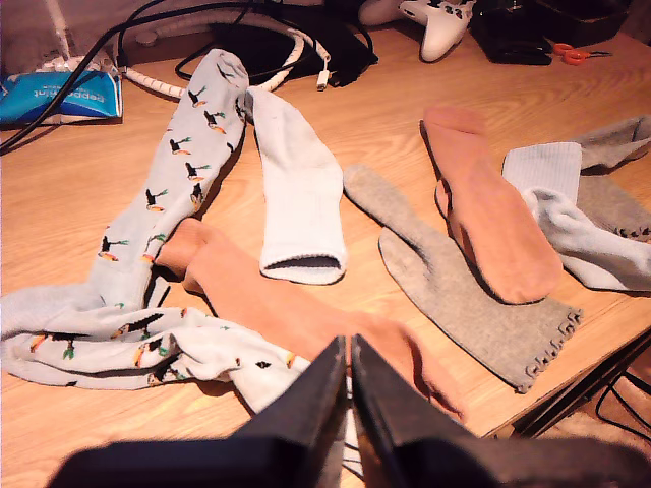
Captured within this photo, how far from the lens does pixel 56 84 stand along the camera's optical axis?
44.9 centimetres

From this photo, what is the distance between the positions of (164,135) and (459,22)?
1.407ft

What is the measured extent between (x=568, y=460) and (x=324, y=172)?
390 millimetres

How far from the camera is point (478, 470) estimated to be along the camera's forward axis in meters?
0.053

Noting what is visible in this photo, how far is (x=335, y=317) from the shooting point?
1.074ft

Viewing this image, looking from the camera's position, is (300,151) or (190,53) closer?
(300,151)

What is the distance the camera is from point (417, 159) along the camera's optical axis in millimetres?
475

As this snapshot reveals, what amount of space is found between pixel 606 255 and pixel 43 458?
40.3 centimetres

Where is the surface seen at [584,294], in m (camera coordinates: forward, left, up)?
(0.370, -0.202, -0.036)

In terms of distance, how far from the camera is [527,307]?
0.353m

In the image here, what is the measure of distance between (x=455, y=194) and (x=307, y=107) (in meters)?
0.213

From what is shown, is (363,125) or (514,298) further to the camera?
(363,125)

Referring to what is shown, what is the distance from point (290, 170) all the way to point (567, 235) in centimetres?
24.3

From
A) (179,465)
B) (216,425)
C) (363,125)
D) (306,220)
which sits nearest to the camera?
(179,465)

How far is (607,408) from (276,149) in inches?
42.92

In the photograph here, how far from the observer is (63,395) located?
0.280 metres

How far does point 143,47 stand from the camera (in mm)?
579

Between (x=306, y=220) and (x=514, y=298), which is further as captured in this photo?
(x=306, y=220)

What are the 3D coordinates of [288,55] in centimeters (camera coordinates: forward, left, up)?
(56.7, 5.4, 23.9)

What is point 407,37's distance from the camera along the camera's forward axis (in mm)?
665

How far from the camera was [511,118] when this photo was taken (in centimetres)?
54.1

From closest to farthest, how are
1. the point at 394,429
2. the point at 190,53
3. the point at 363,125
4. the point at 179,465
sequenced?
the point at 179,465 < the point at 394,429 < the point at 363,125 < the point at 190,53

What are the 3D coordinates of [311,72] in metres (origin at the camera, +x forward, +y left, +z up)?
(0.568, 0.026, 0.218)
